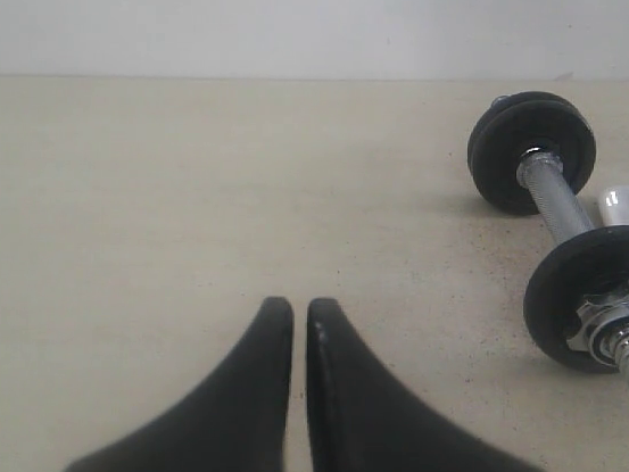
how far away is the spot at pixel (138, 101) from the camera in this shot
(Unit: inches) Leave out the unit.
22.4
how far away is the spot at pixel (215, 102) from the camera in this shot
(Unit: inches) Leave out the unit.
22.5
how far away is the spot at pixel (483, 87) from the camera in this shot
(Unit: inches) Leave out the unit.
24.1
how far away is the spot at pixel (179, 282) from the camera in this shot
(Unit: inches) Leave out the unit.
14.3
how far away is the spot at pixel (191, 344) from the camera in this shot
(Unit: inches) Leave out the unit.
12.8
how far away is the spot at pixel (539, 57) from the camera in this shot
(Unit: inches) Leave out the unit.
24.3
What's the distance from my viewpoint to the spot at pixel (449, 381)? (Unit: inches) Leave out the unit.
12.2
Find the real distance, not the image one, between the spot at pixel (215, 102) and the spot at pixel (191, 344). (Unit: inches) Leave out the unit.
12.5
